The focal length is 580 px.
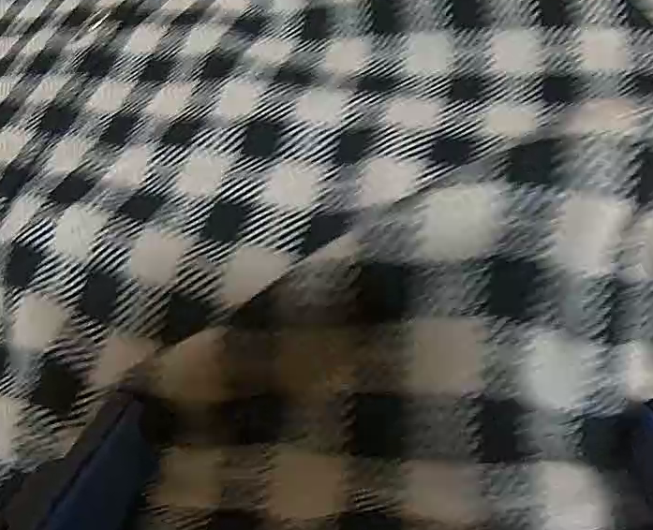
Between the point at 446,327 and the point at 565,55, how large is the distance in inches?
3.71

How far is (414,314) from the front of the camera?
0.108 meters

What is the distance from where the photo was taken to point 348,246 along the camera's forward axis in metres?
0.111

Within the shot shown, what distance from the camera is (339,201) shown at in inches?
5.50

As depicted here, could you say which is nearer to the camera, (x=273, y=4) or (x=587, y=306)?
(x=587, y=306)

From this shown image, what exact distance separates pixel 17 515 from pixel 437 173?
0.368 feet

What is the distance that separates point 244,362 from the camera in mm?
112

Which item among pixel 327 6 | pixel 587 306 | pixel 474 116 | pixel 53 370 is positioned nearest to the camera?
pixel 587 306

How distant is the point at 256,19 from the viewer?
19.5 cm

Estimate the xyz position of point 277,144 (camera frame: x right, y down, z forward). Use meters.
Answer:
(-0.014, -0.032, 0.155)

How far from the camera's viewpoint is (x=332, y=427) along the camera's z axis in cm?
10.6

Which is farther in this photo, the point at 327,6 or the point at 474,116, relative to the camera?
the point at 327,6

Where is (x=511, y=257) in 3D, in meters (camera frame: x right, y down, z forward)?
(0.034, -0.001, 0.105)

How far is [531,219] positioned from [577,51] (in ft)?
0.248

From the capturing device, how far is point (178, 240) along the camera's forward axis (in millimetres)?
141

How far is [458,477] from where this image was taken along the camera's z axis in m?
0.096

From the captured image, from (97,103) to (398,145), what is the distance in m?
0.106

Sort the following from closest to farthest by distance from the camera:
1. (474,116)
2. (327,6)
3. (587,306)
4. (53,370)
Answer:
(587,306)
(53,370)
(474,116)
(327,6)

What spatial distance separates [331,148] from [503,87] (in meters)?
0.051

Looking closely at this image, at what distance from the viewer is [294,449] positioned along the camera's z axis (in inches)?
4.14

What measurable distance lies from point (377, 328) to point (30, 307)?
0.089 metres

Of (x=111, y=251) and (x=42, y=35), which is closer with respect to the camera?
(x=111, y=251)

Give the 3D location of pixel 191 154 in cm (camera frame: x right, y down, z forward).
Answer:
(-3.8, -3.1, 15.7)
